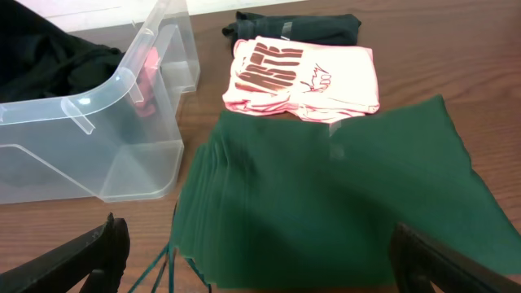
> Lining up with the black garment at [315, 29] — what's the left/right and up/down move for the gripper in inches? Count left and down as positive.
-3.2, -2.6
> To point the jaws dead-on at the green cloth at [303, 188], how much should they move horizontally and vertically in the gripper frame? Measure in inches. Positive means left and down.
-1.4, 2.0
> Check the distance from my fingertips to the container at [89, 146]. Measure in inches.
6.7
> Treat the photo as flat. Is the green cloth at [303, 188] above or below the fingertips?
above
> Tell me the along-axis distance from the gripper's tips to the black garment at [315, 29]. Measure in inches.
13.7
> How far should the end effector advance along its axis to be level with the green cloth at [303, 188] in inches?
4.4
